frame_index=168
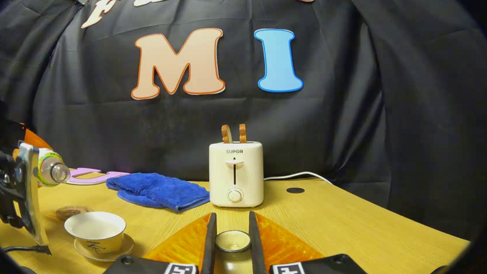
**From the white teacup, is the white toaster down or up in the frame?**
Up.

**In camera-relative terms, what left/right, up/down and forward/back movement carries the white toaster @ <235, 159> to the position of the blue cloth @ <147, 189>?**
Left 25.6cm, down 11.9cm, forward 6.2cm.

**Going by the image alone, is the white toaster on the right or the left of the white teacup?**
Right.

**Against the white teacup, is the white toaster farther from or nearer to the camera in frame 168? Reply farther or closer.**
Farther.

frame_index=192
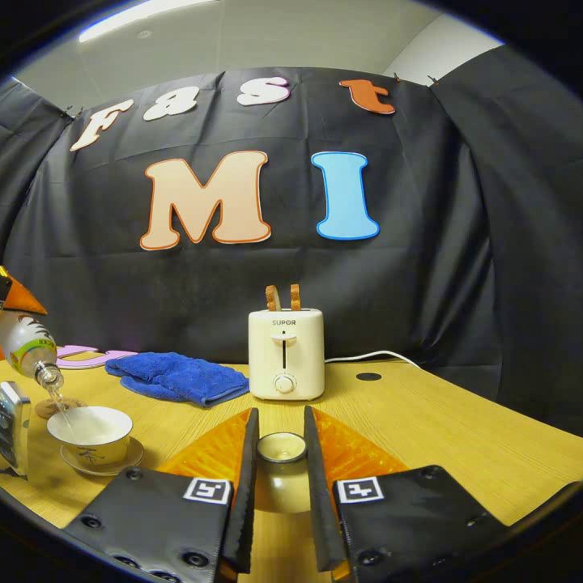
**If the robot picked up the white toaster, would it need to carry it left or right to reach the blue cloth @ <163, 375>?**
Left.

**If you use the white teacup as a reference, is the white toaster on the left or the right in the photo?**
Right.

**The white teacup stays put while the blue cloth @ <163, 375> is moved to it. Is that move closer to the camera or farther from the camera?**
Closer.

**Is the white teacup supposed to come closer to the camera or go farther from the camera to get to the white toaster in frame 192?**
Farther.

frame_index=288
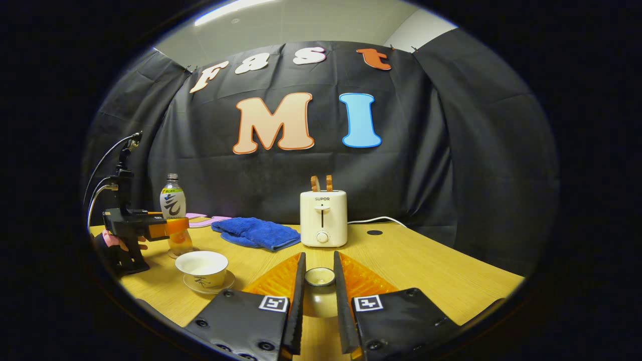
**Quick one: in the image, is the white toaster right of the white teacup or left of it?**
Right.

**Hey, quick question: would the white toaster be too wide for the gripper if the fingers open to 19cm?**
No.

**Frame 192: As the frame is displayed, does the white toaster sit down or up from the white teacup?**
Up.

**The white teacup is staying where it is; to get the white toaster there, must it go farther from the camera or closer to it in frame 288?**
Closer.

